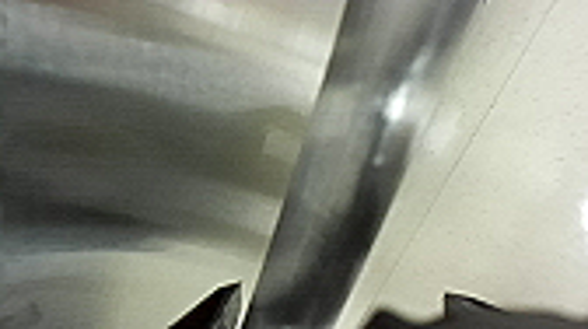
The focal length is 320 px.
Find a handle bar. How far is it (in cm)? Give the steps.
Location: (351, 176)
Opposite edges: (307, 140), (397, 178)
Size in the image = √((397 − 307)² + (178 − 140)²) = 98 px
Physical size ≈ 3.7 cm
Depth = focal length × physical size / size in the image = 320 × 3.7 / 98 = 12.1 cm
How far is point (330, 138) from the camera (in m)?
0.11
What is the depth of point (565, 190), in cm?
70.1
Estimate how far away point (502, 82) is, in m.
0.68
